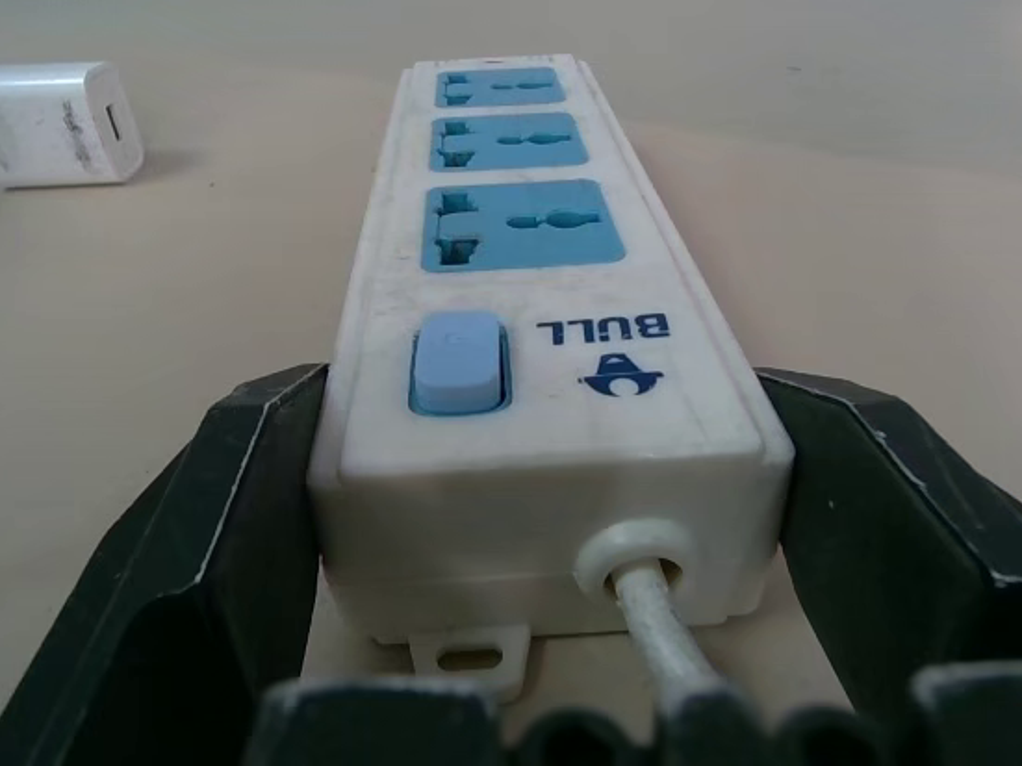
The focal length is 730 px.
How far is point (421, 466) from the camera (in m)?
0.079
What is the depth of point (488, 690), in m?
0.093
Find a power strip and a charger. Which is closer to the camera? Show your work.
Power strip: at (518, 230), depth ≈ 12.4 cm
Charger: at (47, 123), depth ≈ 22.5 cm
Comparison: 12.4 < 22.5
Closer to the camera: power strip
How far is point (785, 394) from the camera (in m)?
0.086
